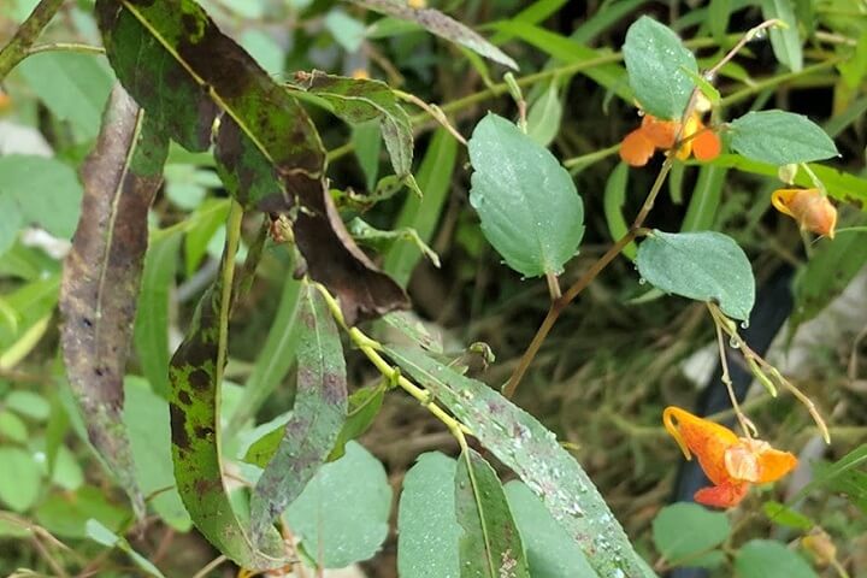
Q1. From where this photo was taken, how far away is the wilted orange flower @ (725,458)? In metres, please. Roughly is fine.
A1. About 0.34 m

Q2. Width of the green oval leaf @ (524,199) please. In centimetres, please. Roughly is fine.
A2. About 2 cm

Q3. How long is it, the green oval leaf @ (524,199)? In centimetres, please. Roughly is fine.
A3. About 4 cm

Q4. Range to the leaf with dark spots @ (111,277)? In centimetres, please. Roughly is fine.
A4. About 29 cm

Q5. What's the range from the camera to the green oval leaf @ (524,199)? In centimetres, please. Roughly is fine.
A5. About 32 cm

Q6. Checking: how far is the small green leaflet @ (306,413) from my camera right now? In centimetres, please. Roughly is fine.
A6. About 29 cm

